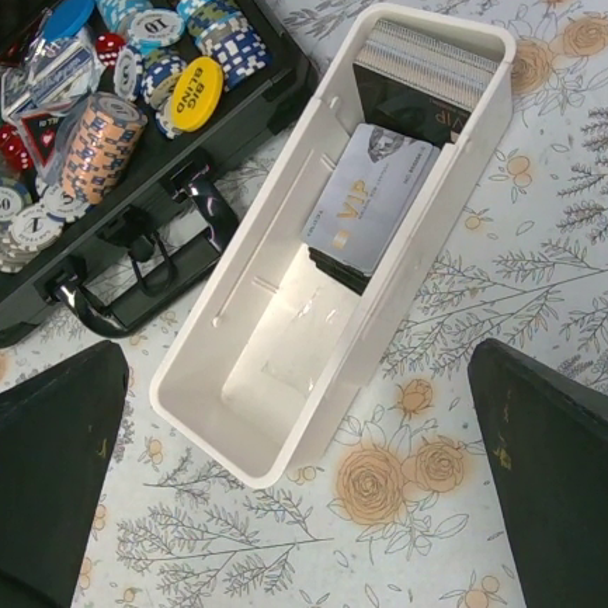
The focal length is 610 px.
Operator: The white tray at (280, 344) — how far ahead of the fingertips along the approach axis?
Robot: That'd be 0.134 m.
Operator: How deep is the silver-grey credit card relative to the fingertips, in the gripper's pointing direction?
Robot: Something like 0.212 m.
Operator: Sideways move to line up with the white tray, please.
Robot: My estimate is 0.012 m left.
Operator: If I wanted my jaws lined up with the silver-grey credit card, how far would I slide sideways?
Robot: Roughly 0.054 m right for the silver-grey credit card.
